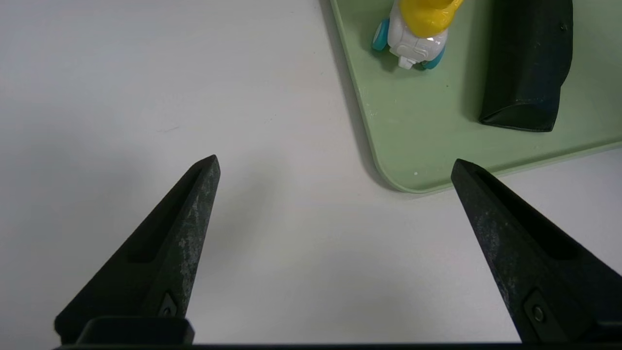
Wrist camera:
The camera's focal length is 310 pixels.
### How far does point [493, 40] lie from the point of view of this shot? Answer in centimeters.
27.6 cm

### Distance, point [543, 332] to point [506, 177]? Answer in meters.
0.234 m

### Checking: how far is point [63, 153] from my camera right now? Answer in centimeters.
22.2 cm

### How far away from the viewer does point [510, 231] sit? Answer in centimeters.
8.4 cm

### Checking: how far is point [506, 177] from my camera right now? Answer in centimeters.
27.2 cm

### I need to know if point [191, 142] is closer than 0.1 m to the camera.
No

